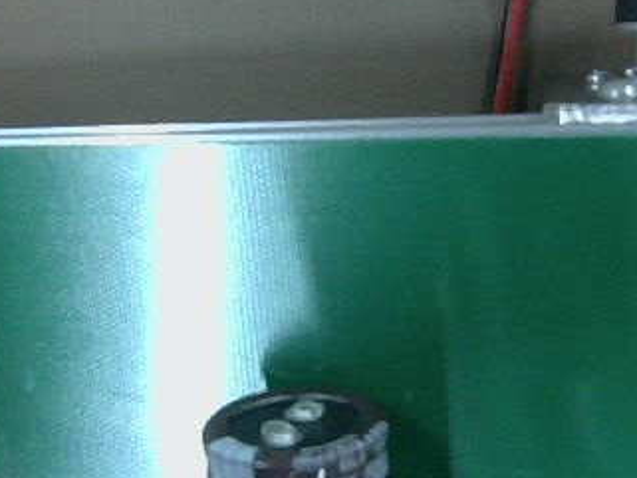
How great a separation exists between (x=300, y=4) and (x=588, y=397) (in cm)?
11.8

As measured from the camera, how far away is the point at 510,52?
8.06 inches

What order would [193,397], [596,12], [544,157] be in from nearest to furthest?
[544,157]
[193,397]
[596,12]

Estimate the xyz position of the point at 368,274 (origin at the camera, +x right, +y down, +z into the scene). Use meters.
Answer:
(0.008, 0.006, 0.157)

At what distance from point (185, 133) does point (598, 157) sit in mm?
69

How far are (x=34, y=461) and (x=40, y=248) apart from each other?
4.3 centimetres

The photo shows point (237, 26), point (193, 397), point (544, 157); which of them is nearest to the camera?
point (544, 157)

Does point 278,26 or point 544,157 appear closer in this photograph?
point 544,157

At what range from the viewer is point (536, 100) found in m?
0.211

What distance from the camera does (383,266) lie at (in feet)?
0.511

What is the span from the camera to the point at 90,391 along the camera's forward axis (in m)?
0.176

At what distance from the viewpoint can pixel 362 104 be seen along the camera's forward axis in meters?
0.222

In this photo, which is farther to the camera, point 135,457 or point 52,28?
point 52,28

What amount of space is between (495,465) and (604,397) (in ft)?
0.074

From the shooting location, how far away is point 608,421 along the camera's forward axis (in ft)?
0.500

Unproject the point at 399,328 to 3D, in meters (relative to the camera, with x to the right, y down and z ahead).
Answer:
(0.014, 0.015, 0.158)

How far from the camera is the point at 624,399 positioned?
0.495ft

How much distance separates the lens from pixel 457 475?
0.161 m

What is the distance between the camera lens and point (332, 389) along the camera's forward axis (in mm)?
161

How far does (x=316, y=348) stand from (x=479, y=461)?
3.5 centimetres

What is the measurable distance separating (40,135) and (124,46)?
0.224ft

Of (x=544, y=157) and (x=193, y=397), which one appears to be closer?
(x=544, y=157)

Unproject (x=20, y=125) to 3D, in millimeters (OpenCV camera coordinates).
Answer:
(-77, -29, 245)
